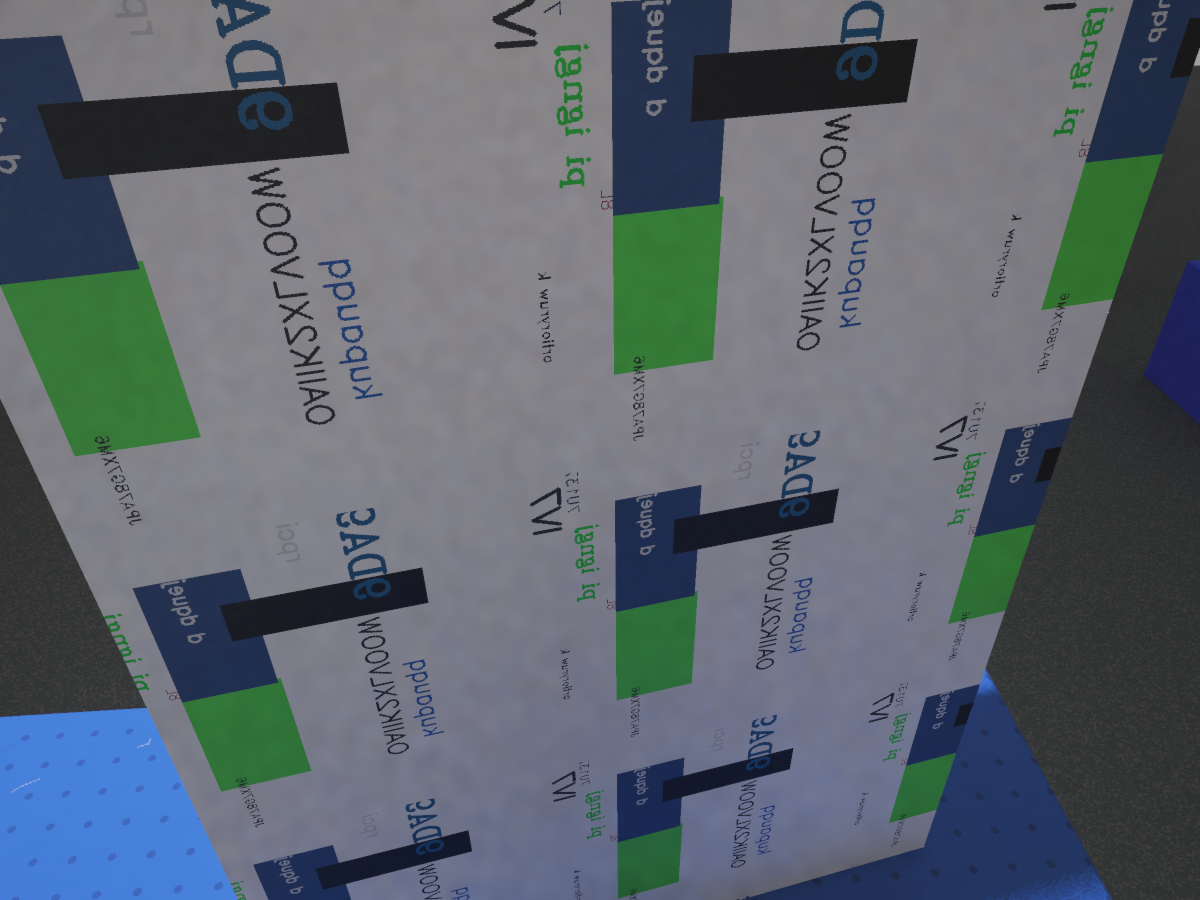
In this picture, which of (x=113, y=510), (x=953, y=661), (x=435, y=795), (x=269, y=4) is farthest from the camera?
(x=953, y=661)

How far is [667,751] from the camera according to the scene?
0.752 ft

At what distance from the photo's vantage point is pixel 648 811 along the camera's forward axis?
0.795 feet

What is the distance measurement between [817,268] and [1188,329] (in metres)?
2.015

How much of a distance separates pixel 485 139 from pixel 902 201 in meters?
0.075

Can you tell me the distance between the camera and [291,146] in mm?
125

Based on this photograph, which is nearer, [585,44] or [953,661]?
[585,44]

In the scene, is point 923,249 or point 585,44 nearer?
point 585,44

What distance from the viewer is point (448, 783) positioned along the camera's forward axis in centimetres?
21.3

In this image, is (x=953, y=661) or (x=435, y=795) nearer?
(x=435, y=795)

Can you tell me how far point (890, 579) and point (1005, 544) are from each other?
0.102 feet

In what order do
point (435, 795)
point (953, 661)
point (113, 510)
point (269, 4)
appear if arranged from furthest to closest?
1. point (953, 661)
2. point (435, 795)
3. point (113, 510)
4. point (269, 4)

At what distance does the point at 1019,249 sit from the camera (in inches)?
6.66

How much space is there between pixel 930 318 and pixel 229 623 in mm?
148

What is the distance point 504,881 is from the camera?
9.55 inches

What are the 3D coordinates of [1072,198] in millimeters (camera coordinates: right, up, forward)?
(89, 47, 166)

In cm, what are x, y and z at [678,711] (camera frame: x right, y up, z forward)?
(2.0, -6.5, 22.1)

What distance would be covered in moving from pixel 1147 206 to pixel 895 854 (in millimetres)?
3122

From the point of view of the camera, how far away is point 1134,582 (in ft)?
4.650

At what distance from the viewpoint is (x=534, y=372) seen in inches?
6.14

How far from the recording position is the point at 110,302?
13.0cm

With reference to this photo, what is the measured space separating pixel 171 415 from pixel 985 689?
32.3cm

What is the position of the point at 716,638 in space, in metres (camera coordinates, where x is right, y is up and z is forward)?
(0.028, -0.045, 0.209)
